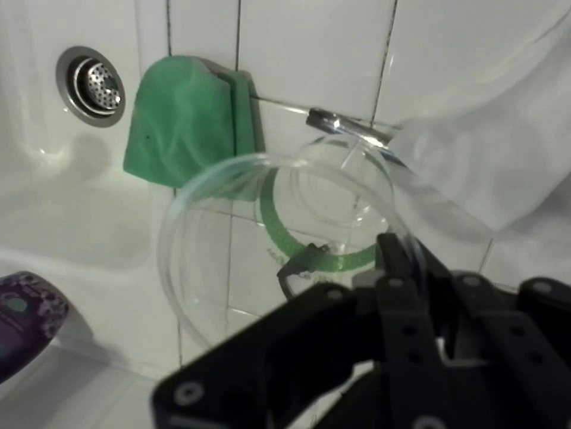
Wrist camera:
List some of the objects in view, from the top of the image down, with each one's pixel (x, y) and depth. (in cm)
1. green cloth: [187, 119]; 34.2 cm
2. metal utensil: [331, 123]; 33.3 cm

